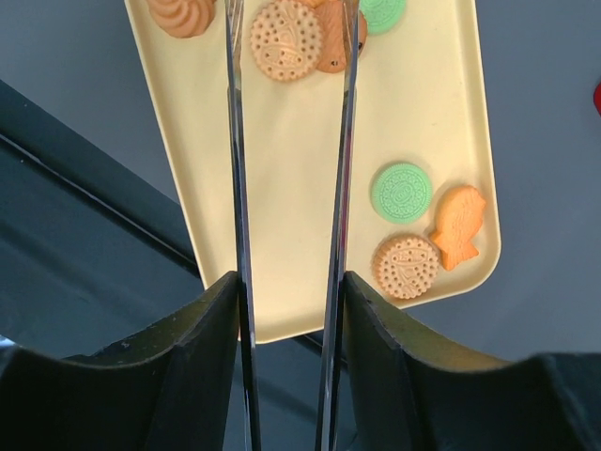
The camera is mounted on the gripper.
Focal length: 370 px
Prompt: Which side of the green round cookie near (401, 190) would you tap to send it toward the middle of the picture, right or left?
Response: right

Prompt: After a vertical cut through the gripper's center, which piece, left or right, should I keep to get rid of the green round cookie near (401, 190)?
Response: left

